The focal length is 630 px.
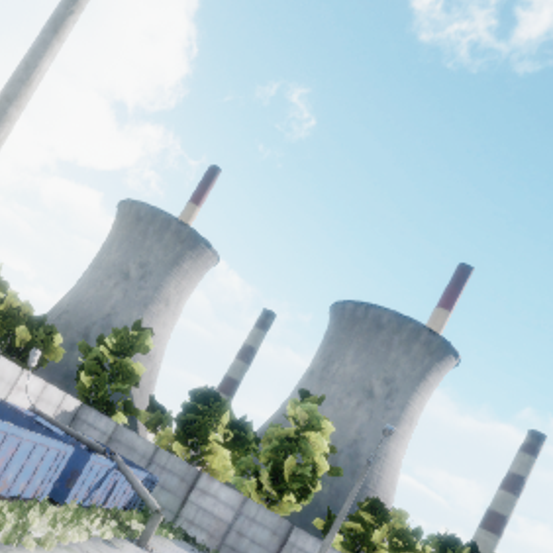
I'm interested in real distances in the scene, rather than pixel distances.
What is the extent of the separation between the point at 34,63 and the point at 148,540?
20.9 metres

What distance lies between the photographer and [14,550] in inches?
512

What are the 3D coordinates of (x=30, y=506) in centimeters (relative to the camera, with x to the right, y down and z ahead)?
(-711, 673, 1663)

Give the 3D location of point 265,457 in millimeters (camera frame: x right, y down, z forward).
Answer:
(-717, 10818, 36814)

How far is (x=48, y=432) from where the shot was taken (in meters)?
20.1

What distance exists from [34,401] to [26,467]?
47.3 ft

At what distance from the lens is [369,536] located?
35.4m

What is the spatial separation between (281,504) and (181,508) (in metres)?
6.38

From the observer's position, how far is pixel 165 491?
3438 cm

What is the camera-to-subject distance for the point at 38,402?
102 feet

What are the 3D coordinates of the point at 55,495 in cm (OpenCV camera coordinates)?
(-787, 789, 2078)

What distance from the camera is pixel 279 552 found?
3312cm

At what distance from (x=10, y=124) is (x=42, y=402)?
1087 inches

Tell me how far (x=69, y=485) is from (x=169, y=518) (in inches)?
568

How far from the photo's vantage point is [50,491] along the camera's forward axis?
19346 millimetres

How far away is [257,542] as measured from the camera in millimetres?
33355

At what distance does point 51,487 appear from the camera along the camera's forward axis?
19379 millimetres
